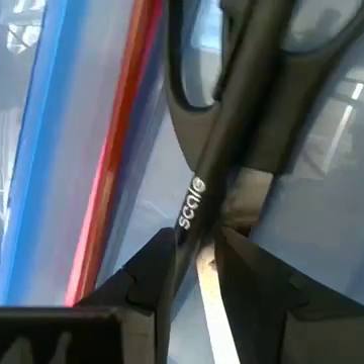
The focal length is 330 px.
Input: What is the separation between the fingertips and the red pen at (112, 173), in inches? Roughly is fine. Answer in a sentence.
Output: Distance is 2 inches.
Input: Say how far the tool tip is from the silver blade at (214, 309). [inches] Roughly is fine. Answer in a sentence.
Output: The silver blade at (214, 309) is 1 inch away.
